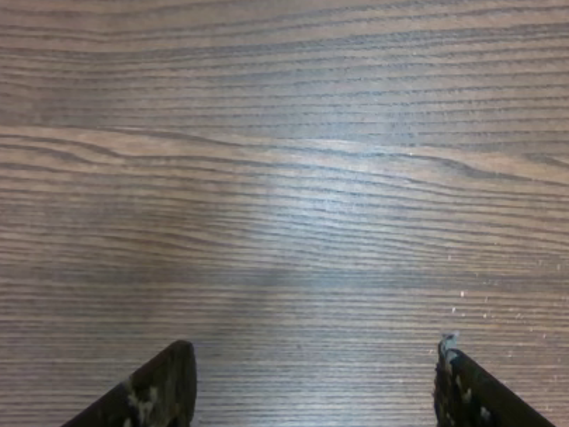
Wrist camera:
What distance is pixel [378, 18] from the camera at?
It's about 25.6cm away.
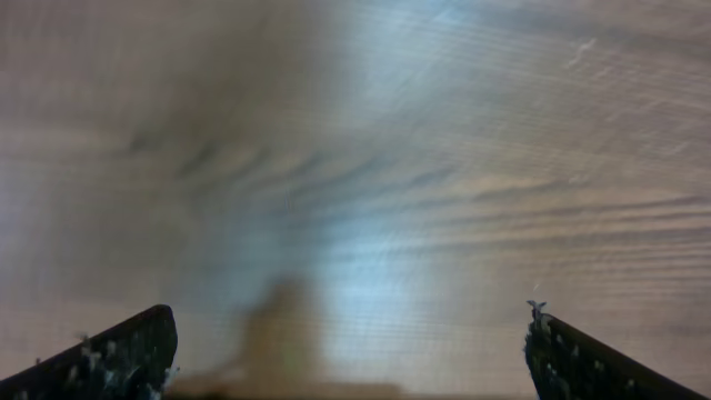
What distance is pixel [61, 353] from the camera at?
It's about 6.6cm away.
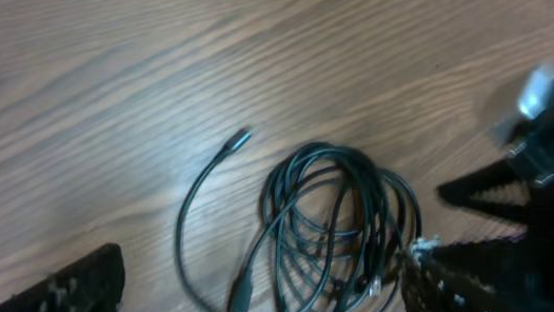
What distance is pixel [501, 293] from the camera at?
It's about 16.2cm away.
